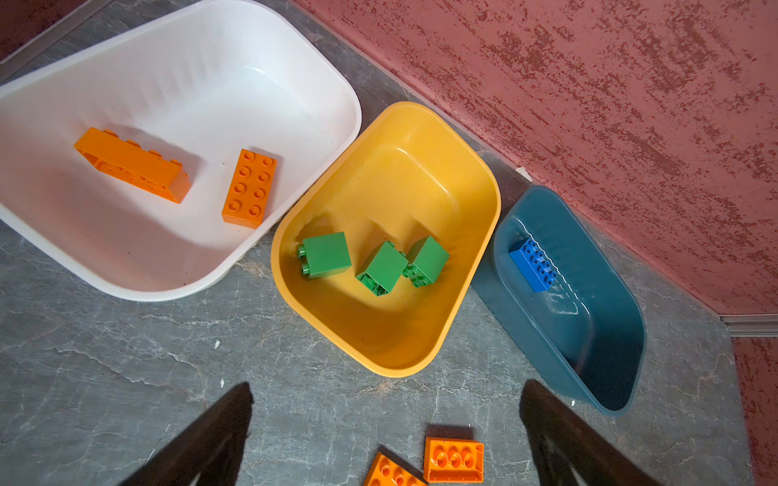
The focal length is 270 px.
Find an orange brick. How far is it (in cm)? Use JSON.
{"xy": [452, 458], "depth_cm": 26.8}
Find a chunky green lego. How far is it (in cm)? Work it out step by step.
Location: (322, 252)
Opposite edges: (302, 260), (347, 250)
Size in the image = √((347 - 302)² + (260 - 250)²) = 46 px
Real size ≈ 4.1 cm
Depth = focal length · real size / size in the image = 270 · 4.1 / 46 = 24.1 cm
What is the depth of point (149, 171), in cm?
21.0
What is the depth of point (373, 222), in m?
0.310
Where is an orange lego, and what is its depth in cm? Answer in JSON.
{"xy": [117, 157], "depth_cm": 20.5}
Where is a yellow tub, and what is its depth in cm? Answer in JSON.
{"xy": [409, 184], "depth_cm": 34.3}
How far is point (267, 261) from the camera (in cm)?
25.9
